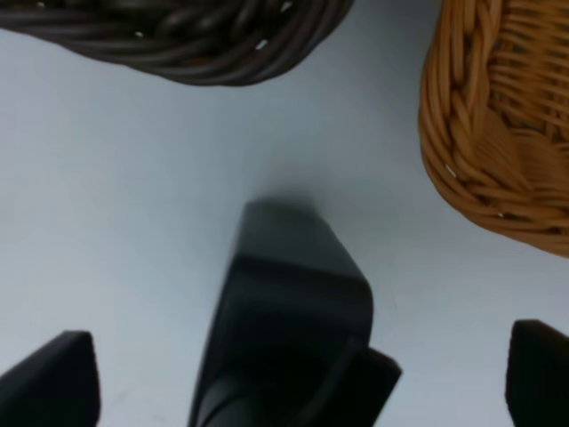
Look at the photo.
1. What distance separates the spot at (274, 70) from the camera in cm?
The spot at (274, 70) sits about 11.7 centimetres away.
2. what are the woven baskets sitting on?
a pale, plain surface
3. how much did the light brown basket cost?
can't tell from a photo
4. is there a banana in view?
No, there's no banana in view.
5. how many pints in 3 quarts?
6 pints
